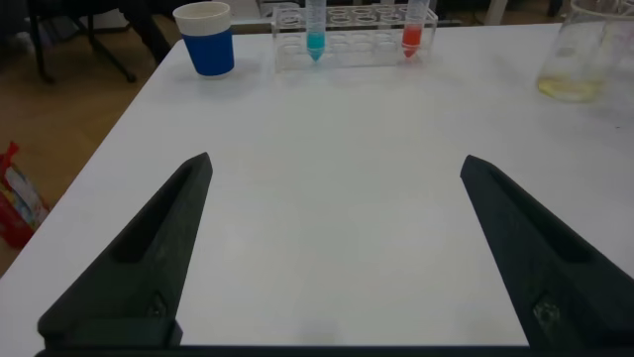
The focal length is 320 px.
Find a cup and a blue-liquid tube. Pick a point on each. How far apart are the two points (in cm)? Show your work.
Cup: pixel (203, 18), depth ~ 41.7 cm
Blue-liquid tube: pixel (315, 28), depth ~ 46.5 cm
Offset across the image ~ 14.7 cm
Depth offset = 46.5 - 41.7 = 4.8 cm
Total distance = sqrt(offset across the image**2 + depth offset**2) = sqrt(14.7**2 + 4.8**2) = 15.5 cm
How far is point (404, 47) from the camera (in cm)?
48.5
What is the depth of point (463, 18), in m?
2.794
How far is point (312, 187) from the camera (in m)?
0.320
